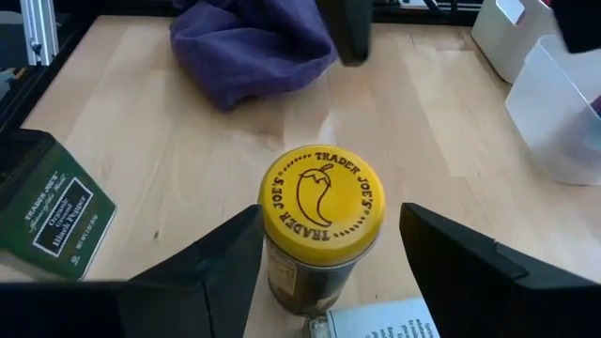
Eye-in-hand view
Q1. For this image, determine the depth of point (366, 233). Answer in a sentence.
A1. The distance between the lens and point (366, 233) is 109 millimeters.

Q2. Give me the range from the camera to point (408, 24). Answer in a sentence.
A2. The estimated depth of point (408, 24) from the camera is 423 millimeters.

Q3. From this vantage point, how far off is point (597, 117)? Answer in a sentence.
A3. Looking through the camera, point (597, 117) is about 223 millimeters away.

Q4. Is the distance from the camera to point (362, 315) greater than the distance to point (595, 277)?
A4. No

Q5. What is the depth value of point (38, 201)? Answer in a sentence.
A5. The camera sees point (38, 201) at a depth of 163 millimeters.

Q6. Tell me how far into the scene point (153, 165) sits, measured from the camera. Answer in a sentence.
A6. In this image, the depth of point (153, 165) is roughly 254 millimeters.

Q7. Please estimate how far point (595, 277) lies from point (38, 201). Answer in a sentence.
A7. The real-world distance between point (595, 277) and point (38, 201) is approximately 367 millimeters.

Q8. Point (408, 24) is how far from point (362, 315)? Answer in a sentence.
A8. The 3D distance between point (362, 315) and point (408, 24) comes to 403 millimeters.

